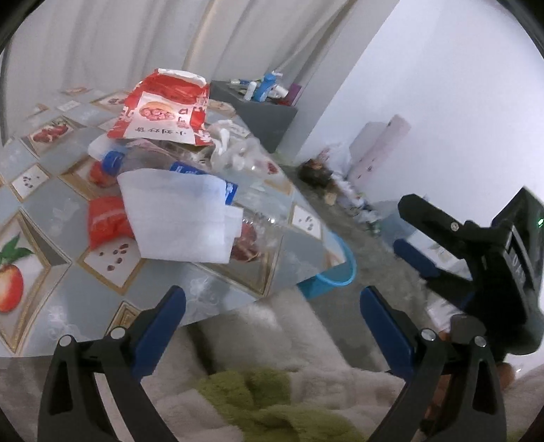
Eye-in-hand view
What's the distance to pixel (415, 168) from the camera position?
1.33 m
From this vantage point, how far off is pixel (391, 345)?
0.07 m
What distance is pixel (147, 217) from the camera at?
0.19 m
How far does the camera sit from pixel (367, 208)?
1.53 m
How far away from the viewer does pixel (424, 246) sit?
1.37 m
